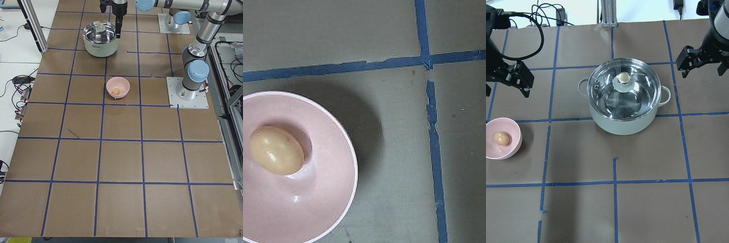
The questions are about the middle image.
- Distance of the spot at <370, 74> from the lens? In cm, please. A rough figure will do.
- 48 centimetres
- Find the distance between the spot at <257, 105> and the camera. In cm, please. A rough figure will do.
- 45 centimetres
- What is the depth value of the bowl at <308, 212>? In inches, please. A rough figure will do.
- 19 inches
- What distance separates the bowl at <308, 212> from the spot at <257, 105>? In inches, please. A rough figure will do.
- 5 inches
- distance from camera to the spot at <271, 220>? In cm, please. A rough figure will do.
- 47 centimetres
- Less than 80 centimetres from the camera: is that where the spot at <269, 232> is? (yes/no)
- yes
